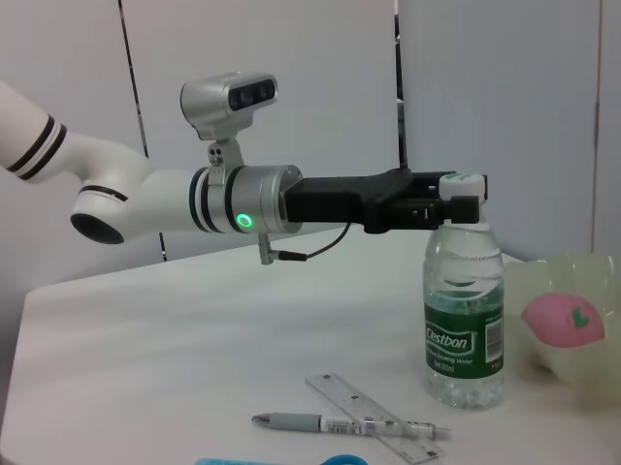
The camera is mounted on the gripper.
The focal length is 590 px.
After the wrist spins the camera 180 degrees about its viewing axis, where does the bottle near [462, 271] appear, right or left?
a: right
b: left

b: left

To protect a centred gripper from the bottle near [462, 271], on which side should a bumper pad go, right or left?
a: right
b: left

a: right

